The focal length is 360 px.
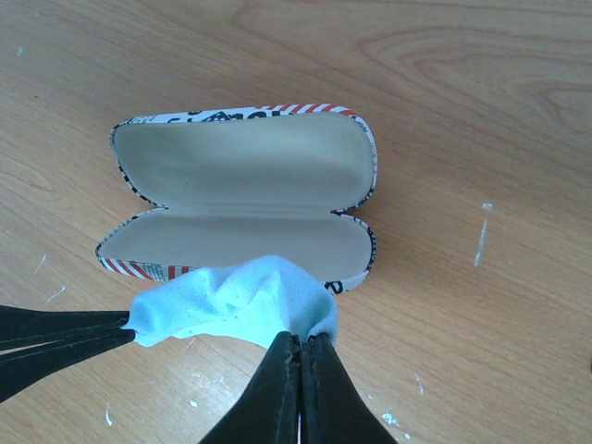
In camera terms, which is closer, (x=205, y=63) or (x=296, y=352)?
(x=296, y=352)

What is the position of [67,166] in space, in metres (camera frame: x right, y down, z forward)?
(-0.180, -0.042, 0.284)

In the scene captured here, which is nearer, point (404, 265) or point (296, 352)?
point (296, 352)

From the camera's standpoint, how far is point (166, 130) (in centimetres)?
20.4

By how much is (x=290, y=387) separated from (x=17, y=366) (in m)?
0.10

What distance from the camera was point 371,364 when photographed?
0.653 ft

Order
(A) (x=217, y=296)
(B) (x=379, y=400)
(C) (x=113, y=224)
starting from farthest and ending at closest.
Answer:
(C) (x=113, y=224) > (B) (x=379, y=400) > (A) (x=217, y=296)

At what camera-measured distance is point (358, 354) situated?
7.94 inches

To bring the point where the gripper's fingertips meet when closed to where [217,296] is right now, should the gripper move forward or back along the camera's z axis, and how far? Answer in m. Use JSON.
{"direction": "forward", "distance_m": 0.023}

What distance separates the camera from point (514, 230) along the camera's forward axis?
181 millimetres

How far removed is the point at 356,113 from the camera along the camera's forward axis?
212 mm

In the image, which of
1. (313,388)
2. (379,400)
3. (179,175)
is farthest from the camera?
(179,175)

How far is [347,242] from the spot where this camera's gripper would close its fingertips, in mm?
96

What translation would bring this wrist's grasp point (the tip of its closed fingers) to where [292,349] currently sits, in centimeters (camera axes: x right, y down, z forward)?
(-0.2, -0.4, -1.5)

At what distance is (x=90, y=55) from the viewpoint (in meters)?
0.28

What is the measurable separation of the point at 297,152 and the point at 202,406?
0.17 metres

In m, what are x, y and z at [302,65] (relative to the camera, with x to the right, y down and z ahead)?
(0.004, -0.097, 0.225)

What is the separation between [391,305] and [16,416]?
0.999 ft

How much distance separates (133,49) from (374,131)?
0.640 feet

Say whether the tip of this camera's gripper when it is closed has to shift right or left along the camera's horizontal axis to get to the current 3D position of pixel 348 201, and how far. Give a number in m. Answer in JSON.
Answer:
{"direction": "right", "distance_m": 0.027}

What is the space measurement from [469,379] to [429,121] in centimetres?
13.7

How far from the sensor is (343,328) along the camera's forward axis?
206 mm

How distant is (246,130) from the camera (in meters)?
0.19

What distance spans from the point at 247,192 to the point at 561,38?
18.4 cm

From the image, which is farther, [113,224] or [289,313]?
[113,224]

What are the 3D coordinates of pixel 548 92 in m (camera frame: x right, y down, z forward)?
(0.128, -0.064, 0.180)

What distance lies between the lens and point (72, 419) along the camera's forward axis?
26.4 cm
